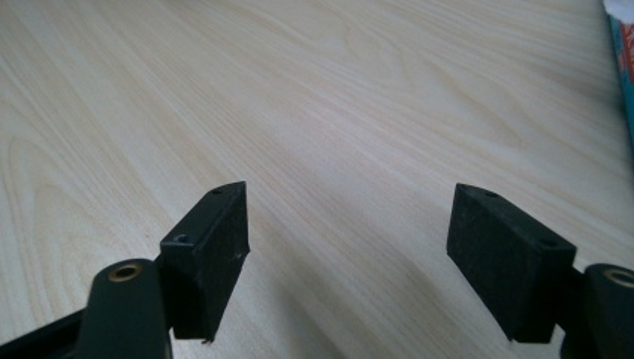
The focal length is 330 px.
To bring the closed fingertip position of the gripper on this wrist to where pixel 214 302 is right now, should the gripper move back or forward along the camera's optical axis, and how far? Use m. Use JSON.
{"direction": "back", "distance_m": 0.041}

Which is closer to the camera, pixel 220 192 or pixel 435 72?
pixel 220 192

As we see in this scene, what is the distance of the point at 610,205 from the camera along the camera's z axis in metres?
0.125

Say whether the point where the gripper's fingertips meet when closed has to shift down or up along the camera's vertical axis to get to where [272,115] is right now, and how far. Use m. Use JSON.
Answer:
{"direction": "up", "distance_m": 0.038}

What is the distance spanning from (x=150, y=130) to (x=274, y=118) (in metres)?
0.064

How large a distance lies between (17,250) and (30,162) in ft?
0.163

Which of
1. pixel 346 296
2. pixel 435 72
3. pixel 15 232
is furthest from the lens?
pixel 435 72

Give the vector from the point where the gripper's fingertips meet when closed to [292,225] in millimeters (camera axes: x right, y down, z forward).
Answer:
(-18, 12, 18)

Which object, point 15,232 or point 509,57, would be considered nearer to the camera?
point 15,232

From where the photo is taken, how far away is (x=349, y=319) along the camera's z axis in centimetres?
11.0

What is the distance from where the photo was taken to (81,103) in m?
0.180

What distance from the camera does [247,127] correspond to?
0.161 metres

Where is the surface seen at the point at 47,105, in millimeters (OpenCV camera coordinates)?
(-152, -42, 182)

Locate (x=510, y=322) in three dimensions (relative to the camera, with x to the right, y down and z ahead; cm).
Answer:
(4.2, 3.1, 7.0)

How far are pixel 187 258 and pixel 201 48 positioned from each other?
173 mm

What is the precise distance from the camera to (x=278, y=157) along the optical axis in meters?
0.149

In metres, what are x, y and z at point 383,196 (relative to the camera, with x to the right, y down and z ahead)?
(0.028, 0.007, 0.134)

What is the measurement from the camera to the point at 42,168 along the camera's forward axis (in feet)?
0.515

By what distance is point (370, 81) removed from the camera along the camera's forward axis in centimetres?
17.2

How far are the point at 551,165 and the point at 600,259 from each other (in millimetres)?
41

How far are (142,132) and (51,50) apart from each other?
11.5 cm

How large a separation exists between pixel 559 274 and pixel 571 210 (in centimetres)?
8.0

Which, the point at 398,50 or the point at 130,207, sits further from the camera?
the point at 398,50

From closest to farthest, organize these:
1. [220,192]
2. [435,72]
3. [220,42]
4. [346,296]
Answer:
[220,192]
[346,296]
[435,72]
[220,42]

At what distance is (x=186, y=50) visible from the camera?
200mm

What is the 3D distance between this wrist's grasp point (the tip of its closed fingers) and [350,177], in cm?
3.0

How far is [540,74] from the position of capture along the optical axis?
16.5 centimetres
